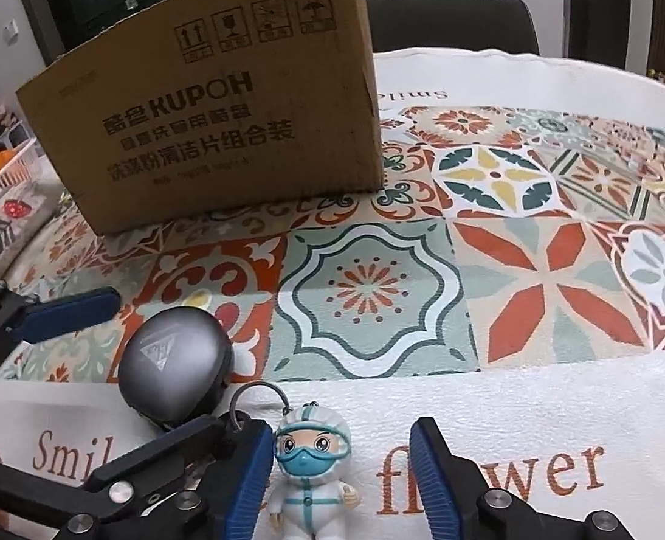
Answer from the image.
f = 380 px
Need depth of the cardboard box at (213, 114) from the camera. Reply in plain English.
The cardboard box at (213, 114) sits about 0.196 m away.
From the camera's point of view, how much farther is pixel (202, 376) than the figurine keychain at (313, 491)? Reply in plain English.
0.033 m farther.
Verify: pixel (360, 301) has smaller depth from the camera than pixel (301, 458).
No
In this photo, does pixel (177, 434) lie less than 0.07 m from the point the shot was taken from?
No
